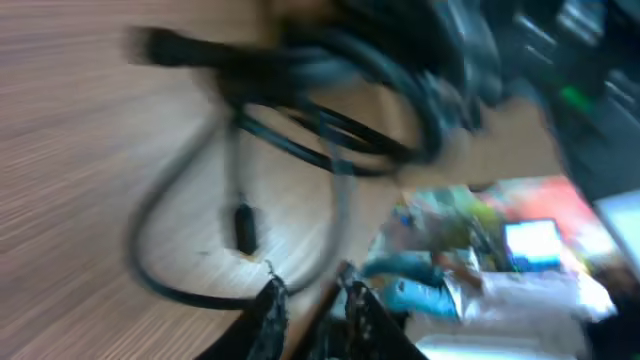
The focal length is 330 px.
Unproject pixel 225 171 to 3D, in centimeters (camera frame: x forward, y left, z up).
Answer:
(39.1, 11.5, 1.1)

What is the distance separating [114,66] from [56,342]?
0.756 ft

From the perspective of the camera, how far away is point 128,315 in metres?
0.287

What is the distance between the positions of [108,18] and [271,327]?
330 mm

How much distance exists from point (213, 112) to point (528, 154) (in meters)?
0.720

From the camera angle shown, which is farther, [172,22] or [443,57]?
[172,22]

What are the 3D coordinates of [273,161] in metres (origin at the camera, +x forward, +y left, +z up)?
(0.468, 0.068, 0.028)

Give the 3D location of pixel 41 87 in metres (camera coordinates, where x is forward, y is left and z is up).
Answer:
(0.244, 0.212, 0.071)

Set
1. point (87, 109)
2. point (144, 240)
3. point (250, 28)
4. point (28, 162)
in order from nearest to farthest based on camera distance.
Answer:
1. point (28, 162)
2. point (87, 109)
3. point (144, 240)
4. point (250, 28)

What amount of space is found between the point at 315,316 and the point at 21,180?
1.404 ft

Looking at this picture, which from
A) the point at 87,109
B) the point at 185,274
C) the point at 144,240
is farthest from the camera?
the point at 185,274

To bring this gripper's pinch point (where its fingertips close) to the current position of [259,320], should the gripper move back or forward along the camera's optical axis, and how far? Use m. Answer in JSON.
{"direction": "back", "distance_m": 0.029}

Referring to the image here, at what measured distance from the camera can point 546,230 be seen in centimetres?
218.1

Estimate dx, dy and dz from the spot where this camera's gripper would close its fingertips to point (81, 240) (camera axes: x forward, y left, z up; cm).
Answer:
(16.5, 19.3, -1.5)

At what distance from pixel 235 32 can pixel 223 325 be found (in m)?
0.362

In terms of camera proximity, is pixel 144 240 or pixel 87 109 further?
pixel 144 240

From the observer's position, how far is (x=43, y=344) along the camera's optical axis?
0.776 feet

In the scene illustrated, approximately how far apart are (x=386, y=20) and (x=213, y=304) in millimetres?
340

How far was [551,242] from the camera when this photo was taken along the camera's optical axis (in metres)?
2.151

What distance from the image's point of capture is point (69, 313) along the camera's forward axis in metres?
0.250

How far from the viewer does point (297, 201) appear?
50.9cm

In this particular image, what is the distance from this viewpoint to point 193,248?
13.67 inches

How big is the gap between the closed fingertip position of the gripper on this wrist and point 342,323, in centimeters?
46.3

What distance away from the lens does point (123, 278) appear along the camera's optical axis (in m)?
0.285

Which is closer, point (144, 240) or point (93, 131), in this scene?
point (93, 131)

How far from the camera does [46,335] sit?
0.238 meters

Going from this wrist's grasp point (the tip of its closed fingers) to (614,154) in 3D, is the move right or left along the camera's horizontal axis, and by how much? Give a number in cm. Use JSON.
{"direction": "right", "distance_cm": 17.7}
